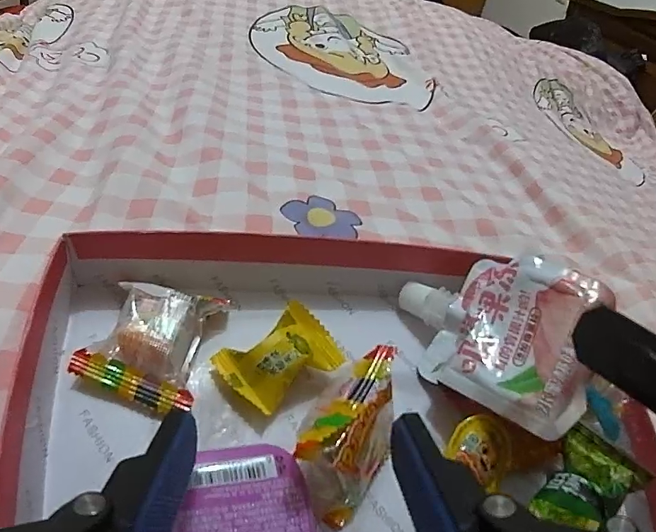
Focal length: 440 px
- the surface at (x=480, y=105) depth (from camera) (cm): 62
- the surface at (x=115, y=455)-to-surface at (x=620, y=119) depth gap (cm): 78
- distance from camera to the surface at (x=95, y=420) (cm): 14
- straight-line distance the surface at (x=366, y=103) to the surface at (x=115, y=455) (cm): 45
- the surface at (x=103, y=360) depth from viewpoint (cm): 14
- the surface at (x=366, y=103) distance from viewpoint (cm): 48
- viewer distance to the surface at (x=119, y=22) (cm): 49
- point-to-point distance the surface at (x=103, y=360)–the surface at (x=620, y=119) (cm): 123
